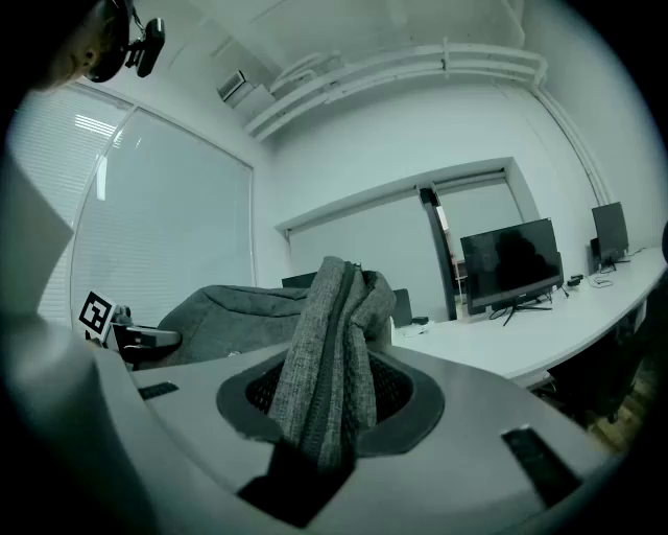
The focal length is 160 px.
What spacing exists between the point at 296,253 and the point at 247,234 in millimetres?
498

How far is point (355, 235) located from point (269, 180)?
1128 mm

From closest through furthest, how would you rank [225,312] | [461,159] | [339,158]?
1. [225,312]
2. [461,159]
3. [339,158]

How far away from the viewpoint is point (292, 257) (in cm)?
155.4

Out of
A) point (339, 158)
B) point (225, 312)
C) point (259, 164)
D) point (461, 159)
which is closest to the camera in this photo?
point (225, 312)

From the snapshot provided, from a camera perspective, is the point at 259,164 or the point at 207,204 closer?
the point at 207,204

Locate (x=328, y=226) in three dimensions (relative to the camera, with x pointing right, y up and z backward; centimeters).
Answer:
(-5.2, 35.9, -140.6)

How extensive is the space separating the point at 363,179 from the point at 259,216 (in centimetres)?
96.5

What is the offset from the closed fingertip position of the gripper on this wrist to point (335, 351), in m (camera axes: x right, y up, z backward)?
(0.008, 0.006, 0.027)

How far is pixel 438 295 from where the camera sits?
100.0 centimetres

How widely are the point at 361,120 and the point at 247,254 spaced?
1609 mm

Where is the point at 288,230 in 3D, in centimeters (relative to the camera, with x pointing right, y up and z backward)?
(-47.8, 37.1, -160.2)

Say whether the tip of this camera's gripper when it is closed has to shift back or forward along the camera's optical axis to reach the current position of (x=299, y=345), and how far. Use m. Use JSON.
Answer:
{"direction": "back", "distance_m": 0.032}

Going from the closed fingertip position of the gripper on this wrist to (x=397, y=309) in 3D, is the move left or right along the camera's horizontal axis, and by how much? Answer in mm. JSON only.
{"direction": "right", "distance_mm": 408}

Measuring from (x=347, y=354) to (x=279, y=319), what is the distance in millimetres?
180

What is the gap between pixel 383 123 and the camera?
108.4 cm

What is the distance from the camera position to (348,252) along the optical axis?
1310mm

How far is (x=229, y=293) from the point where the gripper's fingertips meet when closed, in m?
0.265

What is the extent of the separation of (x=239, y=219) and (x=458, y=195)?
178.6cm

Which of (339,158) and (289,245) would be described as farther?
(289,245)

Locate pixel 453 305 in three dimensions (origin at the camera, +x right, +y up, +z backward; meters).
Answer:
(0.899, -0.301, -1.002)

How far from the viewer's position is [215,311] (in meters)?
0.246

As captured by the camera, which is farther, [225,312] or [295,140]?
[295,140]

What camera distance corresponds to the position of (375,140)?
1.109 metres

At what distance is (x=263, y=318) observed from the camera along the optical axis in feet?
0.771

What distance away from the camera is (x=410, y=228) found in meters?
1.111

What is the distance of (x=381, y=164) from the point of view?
1.078 m
